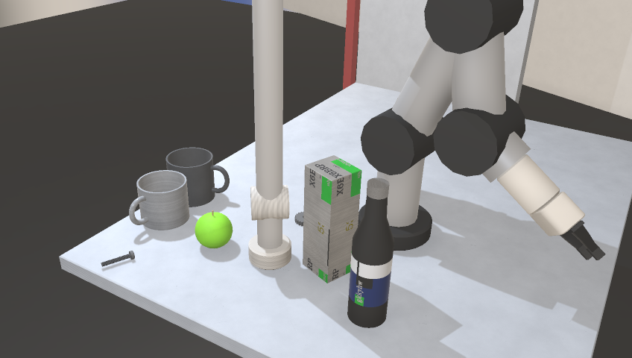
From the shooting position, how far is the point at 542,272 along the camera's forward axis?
1.02 meters

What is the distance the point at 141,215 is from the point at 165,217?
5.1 centimetres

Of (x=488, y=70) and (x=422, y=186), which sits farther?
(x=422, y=186)

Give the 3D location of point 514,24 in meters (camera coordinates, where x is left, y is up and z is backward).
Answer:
(-0.298, 0.231, -0.890)

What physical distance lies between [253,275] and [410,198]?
30.5 cm

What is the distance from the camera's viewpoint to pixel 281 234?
1004 mm

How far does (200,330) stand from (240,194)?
1.282 ft

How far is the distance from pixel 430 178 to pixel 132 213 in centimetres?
64.0

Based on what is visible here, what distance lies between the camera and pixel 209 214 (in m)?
1.05

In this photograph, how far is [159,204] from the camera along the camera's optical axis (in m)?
1.08

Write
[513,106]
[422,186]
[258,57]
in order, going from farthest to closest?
[422,186], [513,106], [258,57]

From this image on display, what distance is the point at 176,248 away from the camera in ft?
3.46

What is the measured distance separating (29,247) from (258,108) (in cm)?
180.2

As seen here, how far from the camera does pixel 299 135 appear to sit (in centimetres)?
150.5

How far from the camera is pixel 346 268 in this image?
997 millimetres

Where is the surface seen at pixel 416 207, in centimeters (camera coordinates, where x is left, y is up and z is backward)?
(-18.3, -5.2, -107.8)

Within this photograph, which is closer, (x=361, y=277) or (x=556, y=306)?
(x=361, y=277)

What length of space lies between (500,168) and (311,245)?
324 millimetres

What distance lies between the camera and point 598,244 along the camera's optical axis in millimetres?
1105

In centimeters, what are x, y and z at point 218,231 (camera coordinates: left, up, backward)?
(16.8, -9.1, -102.6)

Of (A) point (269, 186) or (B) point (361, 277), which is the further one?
(A) point (269, 186)

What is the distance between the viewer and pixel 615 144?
1.51m

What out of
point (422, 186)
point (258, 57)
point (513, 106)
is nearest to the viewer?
point (258, 57)
